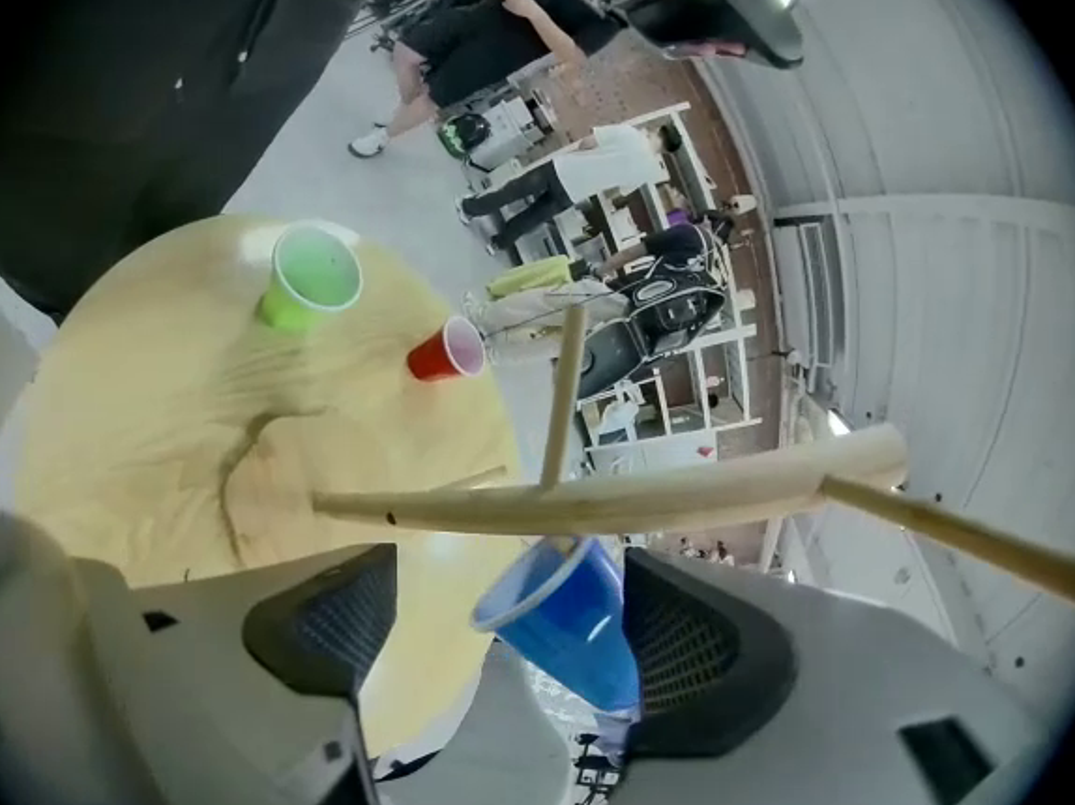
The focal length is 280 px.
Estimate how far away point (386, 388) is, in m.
0.32
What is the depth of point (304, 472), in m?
0.22
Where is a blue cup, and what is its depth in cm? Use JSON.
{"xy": [557, 605], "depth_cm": 10.2}
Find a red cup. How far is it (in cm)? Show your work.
Location: (465, 345)
Endpoints: (409, 353), (482, 343)
Size in pixels = √((482 − 409)² + (353 − 343)²) = 74 px
True size ≈ 9.2 cm
Distance from the camera = focal length × true size / size in pixels = 280 × 9.2 / 74 = 34.8 cm
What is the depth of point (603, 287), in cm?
128.7
